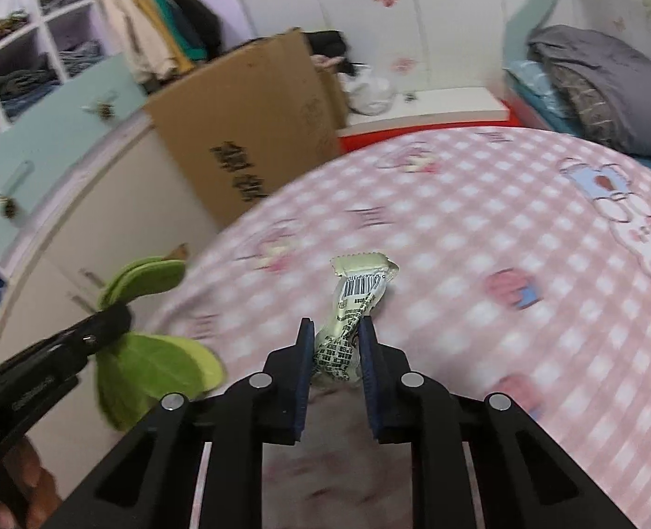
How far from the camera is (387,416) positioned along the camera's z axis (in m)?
0.069

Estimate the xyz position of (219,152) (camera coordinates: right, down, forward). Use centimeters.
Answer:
(-31.3, -32.5, 75.9)

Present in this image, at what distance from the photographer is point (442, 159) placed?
22.4cm

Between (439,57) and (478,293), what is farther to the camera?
(439,57)

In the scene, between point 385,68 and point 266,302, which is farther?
point 385,68

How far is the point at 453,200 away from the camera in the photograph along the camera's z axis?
19.0 centimetres

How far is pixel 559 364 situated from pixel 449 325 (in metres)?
0.065

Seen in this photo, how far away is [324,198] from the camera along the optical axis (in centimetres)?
23.6

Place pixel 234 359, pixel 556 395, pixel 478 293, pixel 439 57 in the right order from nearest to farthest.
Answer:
pixel 556 395, pixel 478 293, pixel 234 359, pixel 439 57

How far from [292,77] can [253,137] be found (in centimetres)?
19.5

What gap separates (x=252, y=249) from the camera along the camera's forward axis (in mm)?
223

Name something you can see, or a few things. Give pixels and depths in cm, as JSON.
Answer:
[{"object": "small snack wrapper", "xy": [356, 293], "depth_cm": 12.9}]

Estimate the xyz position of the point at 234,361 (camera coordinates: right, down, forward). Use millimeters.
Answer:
(-56, 59, 163)

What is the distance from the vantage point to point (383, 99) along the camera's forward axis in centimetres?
101.5

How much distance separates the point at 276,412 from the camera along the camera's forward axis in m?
0.071

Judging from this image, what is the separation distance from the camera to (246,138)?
28.10 inches

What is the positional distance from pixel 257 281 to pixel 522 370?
17.3 cm

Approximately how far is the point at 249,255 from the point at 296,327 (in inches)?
3.18
